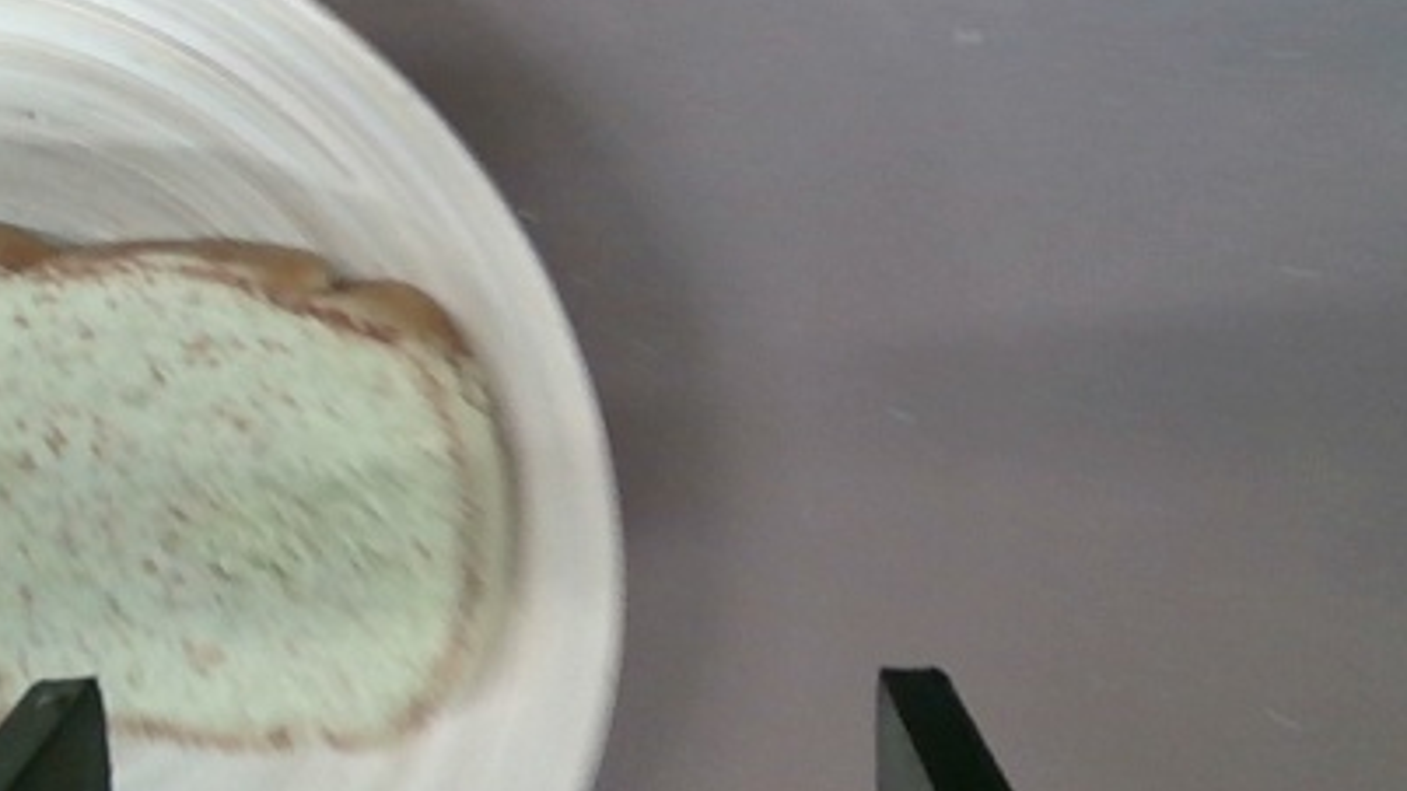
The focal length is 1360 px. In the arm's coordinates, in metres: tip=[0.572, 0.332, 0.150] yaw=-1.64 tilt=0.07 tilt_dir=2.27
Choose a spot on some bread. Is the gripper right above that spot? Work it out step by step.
Bread: at (152, 488)
Where the gripper would land: (551, 411)
Gap right in the picture ≈ -0.083 m
Gap up in the picture ≈ -0.016 m
Picture right, in the arm's axes = (cos(yaw), sin(yaw)) = (cos(-1.64), sin(-1.64)) = (-0.069, -0.998)
Picture up, in the arm's axes = (-sin(yaw), cos(yaw)) = (0.998, -0.069)
Move = gap right * picture right + gap up * picture up = -0.083 * (-0.069, -0.998) + (-0.016) * (0.998, -0.069) = (-0.010, 0.084) m
Target = tip + move = (0.572, 0.332) + (-0.010, 0.084) = (0.562, 0.416) m
Distance to move = sqrt((-0.010)^2 + 0.084^2) = 0.085 m
Lined up (within 0.02 m)? 0.085 >= 0.02, so no
